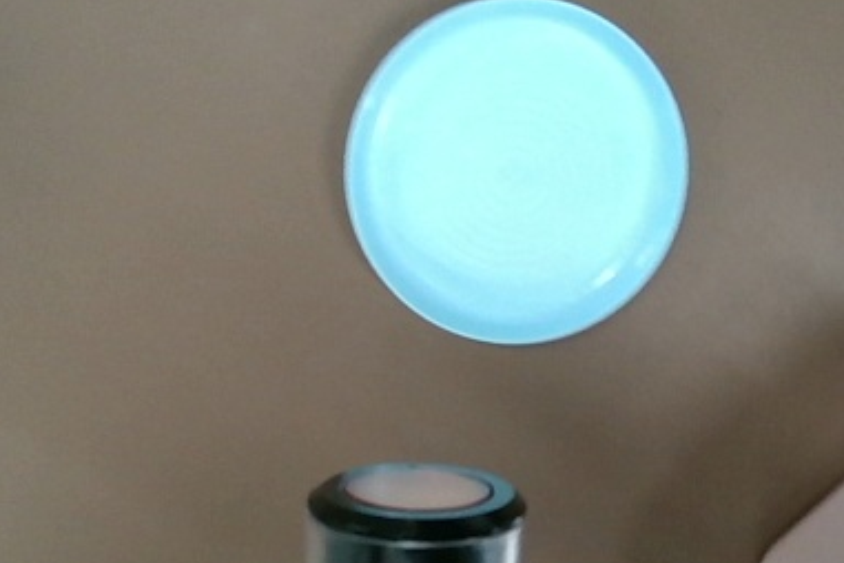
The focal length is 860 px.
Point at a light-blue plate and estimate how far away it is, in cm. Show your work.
Location: (515, 151)
Edges: (346, 169), (687, 169)
Size in pixels = 687 − 346 = 341 px
Real size ≈ 18.7 cm
Distance = focal length × real size / size in pixels = 860 × 18.7 / 341 = 47.2 cm
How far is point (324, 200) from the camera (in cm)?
48.6
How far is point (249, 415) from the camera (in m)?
0.525
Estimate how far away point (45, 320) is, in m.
0.500
